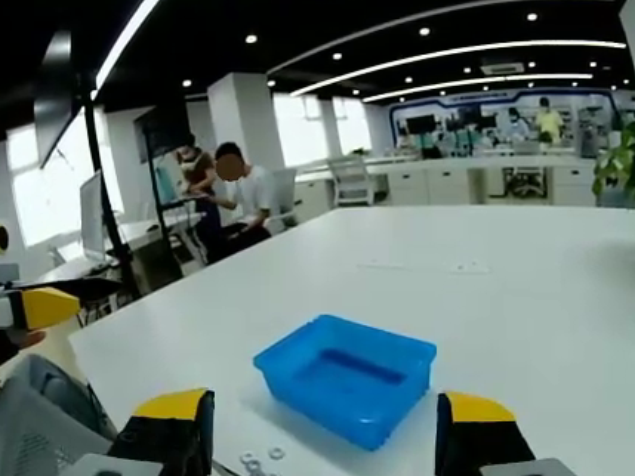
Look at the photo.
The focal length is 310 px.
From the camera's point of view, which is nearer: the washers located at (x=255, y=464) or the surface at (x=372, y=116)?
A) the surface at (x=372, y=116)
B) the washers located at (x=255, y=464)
B
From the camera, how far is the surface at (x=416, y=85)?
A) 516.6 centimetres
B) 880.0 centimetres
A
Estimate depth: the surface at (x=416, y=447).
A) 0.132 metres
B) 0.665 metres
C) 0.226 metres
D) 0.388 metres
C
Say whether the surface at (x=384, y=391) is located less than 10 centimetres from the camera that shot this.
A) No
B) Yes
A
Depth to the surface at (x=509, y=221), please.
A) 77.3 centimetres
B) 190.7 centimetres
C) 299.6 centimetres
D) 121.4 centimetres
A
